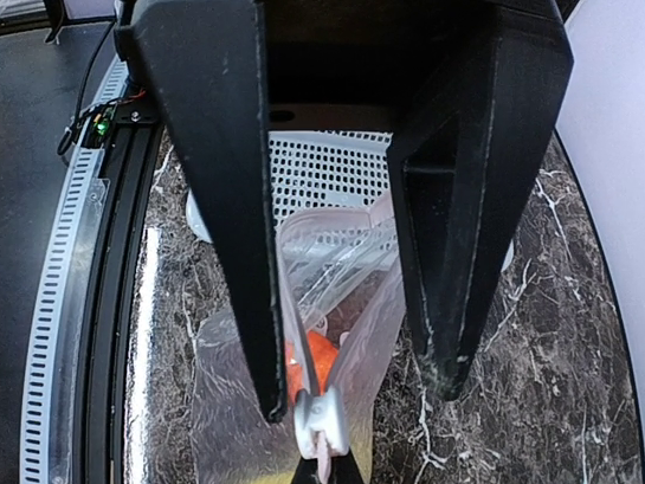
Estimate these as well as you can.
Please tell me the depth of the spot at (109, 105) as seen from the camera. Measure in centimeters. 54.0 centimeters
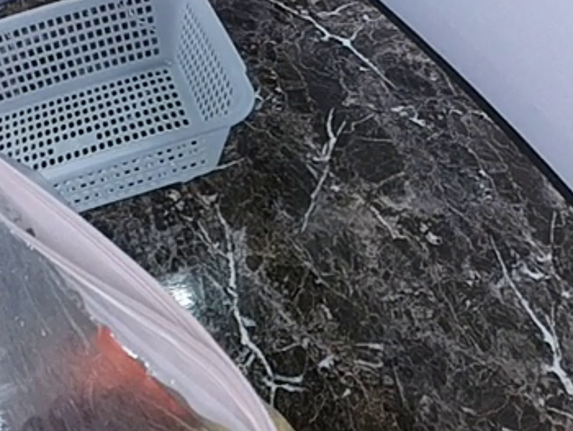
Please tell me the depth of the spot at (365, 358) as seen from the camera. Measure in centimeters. 45.7 centimeters
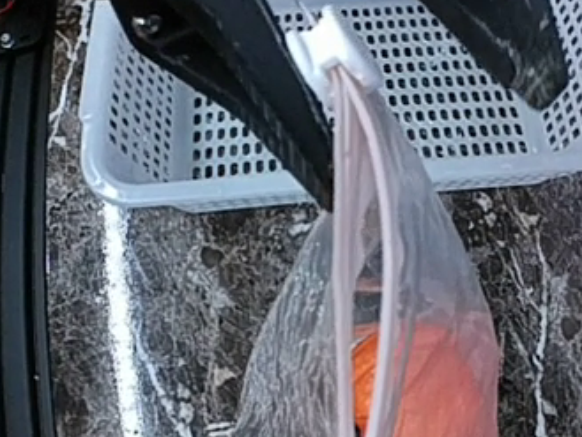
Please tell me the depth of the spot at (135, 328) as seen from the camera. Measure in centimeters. 41.1 centimeters
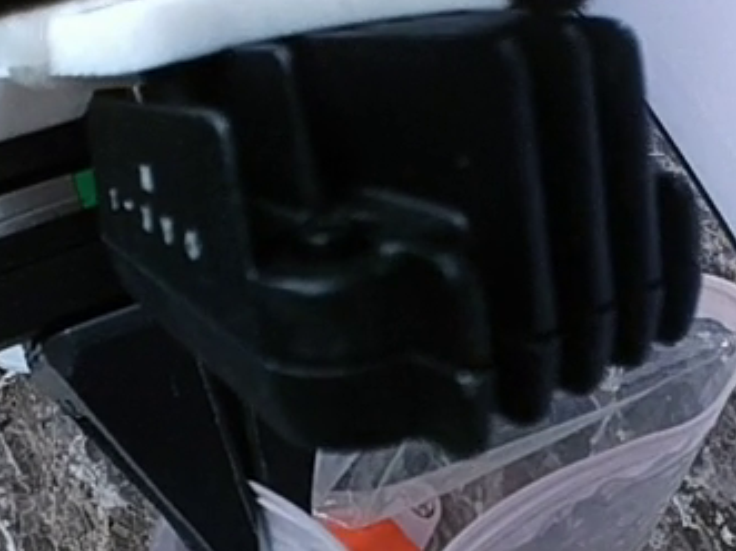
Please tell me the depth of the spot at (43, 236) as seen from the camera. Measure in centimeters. 10.1 centimeters
